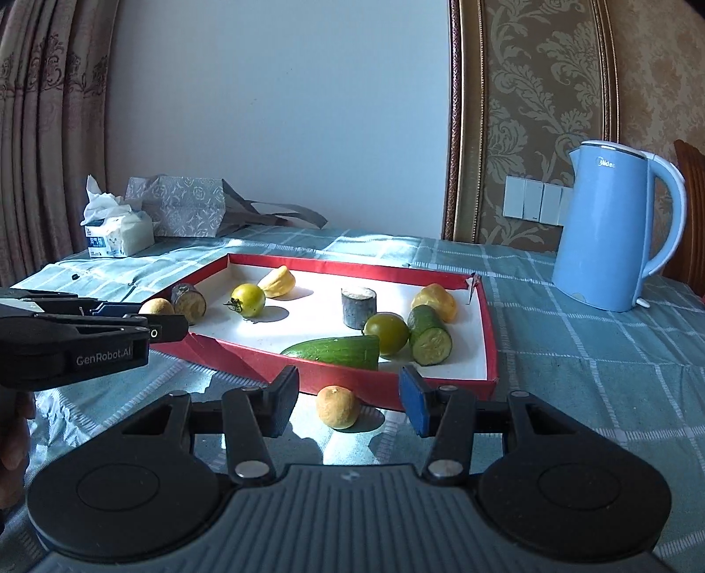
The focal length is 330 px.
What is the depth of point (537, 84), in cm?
52.0
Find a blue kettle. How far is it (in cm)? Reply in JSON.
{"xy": [603, 263], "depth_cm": 35.2}
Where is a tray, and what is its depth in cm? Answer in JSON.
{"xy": [319, 309], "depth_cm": 34.4}
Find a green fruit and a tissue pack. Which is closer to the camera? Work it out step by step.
Green fruit: pixel (390, 327), depth ≈ 26.1 cm
Tissue pack: pixel (123, 235), depth ≈ 50.5 cm
Depths: 26.1 < 50.5
Closer: green fruit
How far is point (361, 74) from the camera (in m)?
0.676
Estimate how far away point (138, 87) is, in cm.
84.2
